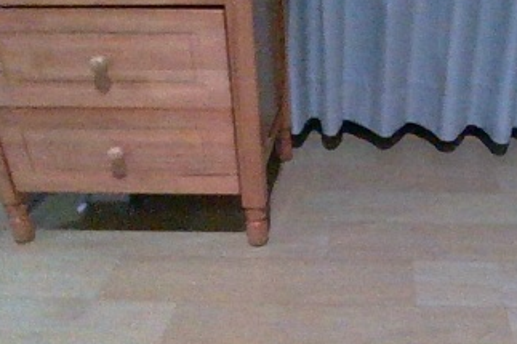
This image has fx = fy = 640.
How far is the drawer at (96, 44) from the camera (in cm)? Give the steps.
Real size ≈ 13.8 cm
Edges: (96, 8), (96, 106)
Size in the image = 106 - 8 = 98 px
Distance = focal length · real size / size in the image = 640 · 13.8 / 98 = 90.1 cm
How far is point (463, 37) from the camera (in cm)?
123.5
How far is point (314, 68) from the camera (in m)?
1.285
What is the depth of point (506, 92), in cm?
128.3
